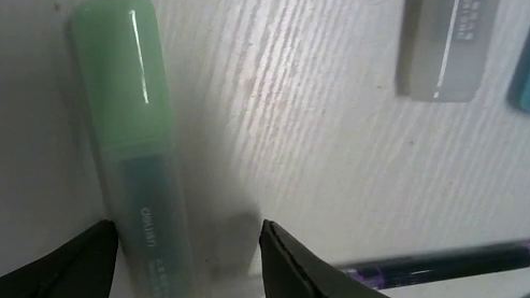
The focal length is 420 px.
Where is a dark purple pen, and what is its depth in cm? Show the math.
Location: (400, 271)
Edges: (444, 252), (447, 278)
Size in the image = sqrt((447 - 444)^2 + (278 - 252)^2) = 26 px
Real size: about 1.1 cm
Distance = focal length * real size / size in the image = 420 * 1.1 / 26 = 17.8 cm
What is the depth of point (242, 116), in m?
0.14
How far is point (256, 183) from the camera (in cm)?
15.0
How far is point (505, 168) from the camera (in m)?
0.16
